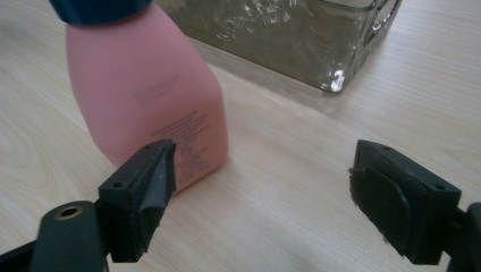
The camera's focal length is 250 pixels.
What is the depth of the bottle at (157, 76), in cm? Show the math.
Physical size ≈ 5.9 cm
Edge pixels: (81, 110), (200, 58)
Apparent size = √((200 - 81)² + (110 - 58)²) = 130 px
Depth = focal length · physical size / apparent size = 250 · 5.9 / 130 = 11.3 cm
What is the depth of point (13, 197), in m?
0.175
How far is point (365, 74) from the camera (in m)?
0.239
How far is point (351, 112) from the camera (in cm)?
20.9
